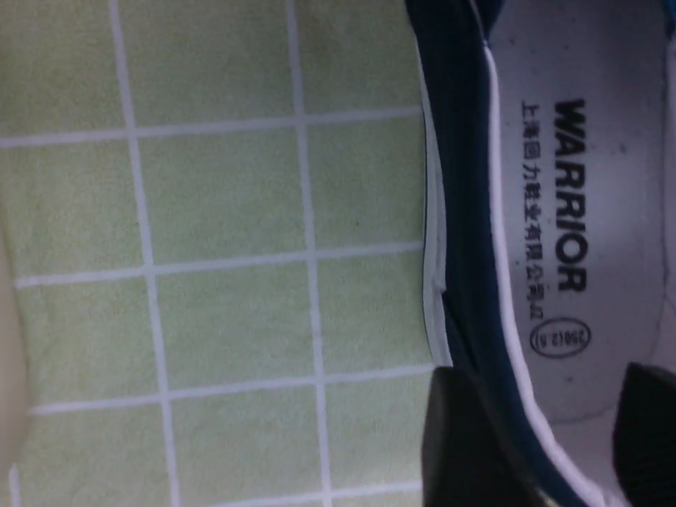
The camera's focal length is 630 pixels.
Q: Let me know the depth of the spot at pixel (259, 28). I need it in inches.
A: The camera sees the spot at pixel (259, 28) at a depth of 7.0 in.
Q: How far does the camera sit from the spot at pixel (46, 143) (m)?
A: Measured from the camera, the spot at pixel (46, 143) is 0.175 m away.
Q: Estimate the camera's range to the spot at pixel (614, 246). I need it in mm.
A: Seen from the camera, the spot at pixel (614, 246) lies at a depth of 197 mm.
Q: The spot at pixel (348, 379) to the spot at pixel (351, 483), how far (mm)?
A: In the real scene, the spot at pixel (348, 379) and the spot at pixel (351, 483) are separated by 36 mm, point to point.
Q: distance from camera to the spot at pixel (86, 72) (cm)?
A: The depth of the spot at pixel (86, 72) is 17.4 cm.
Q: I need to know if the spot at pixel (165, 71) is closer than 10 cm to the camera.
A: No.
